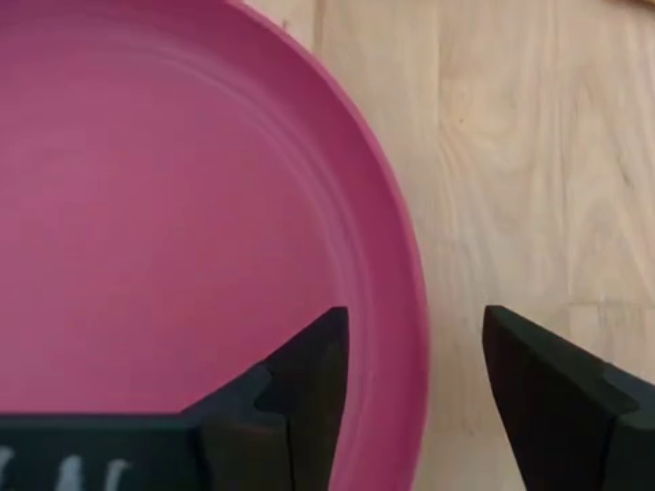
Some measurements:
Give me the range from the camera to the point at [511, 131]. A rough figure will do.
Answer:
Roughly 15cm from the viewpoint.
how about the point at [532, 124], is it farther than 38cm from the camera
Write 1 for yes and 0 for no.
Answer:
0
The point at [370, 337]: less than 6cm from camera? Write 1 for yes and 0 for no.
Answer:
0
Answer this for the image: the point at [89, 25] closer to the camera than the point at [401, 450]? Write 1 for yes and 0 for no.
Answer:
0
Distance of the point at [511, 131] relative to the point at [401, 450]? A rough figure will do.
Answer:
That's roughly 11cm.
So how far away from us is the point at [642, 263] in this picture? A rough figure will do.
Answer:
I'd say 14cm.
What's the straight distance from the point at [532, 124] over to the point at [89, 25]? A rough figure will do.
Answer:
About 16cm apart.
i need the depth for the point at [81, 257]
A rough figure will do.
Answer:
About 16cm.
